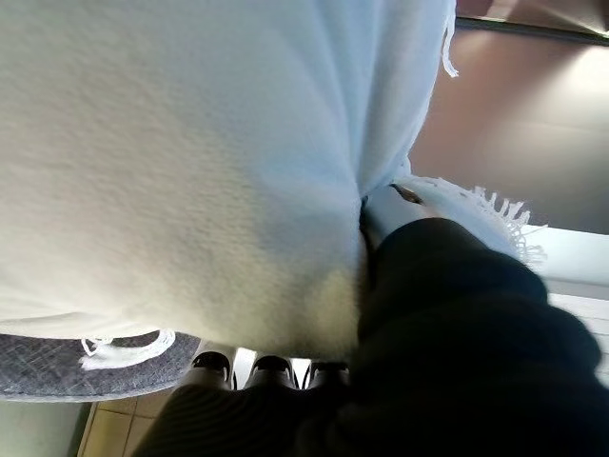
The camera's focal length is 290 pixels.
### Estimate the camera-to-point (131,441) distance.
90.9 cm

